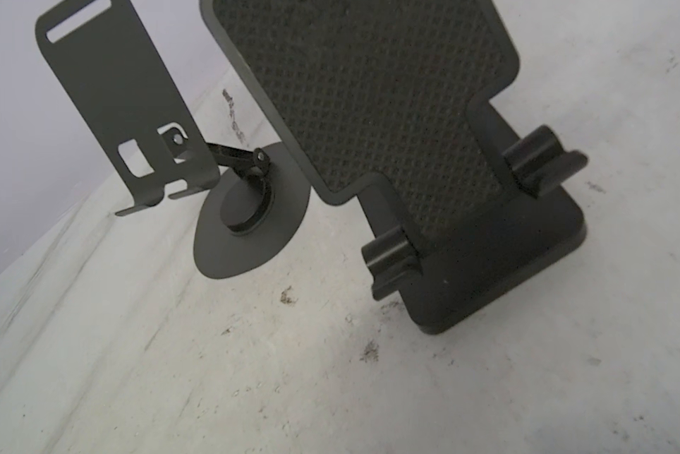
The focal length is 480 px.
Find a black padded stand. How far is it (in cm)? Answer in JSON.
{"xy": [352, 16], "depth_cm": 13.0}
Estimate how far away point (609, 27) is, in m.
0.20
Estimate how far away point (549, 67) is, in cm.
21.1
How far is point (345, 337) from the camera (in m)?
0.20
